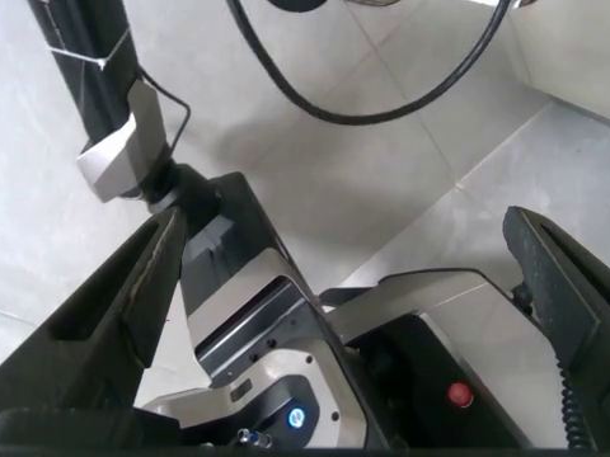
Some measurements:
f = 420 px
Does the spot at pixel <412, 163> or the spot at pixel <0, 90> sit farther from the camera? Answer in a sentence.
As for the spot at pixel <412, 163> and the spot at pixel <0, 90>, the farther away is the spot at pixel <412, 163>.
Depth reading at the spot at pixel <386, 165>? Answer in a sentence.
From the viewpoint of this photo, the spot at pixel <386, 165> is 0.855 m away.
Given the spot at pixel <206, 290> and the spot at pixel <334, 137>, return the one farther from the camera. Answer in a sentence.
Measured from the camera, the farther of the spot at pixel <206, 290> and the spot at pixel <334, 137> is the spot at pixel <334, 137>.
